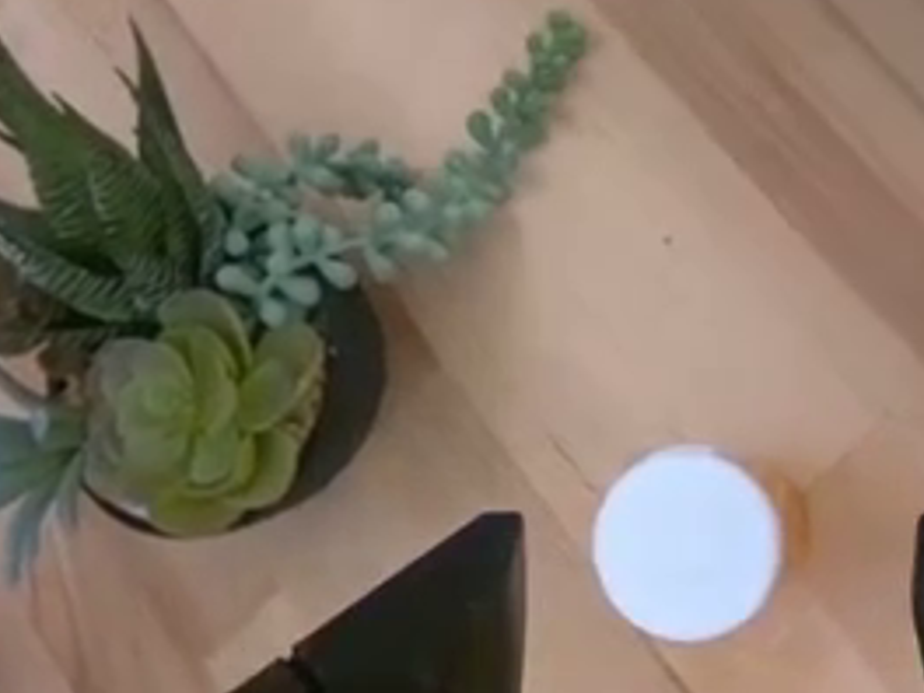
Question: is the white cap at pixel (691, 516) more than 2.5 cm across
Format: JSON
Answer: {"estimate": true}

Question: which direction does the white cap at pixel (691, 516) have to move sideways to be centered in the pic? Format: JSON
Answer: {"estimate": "left"}

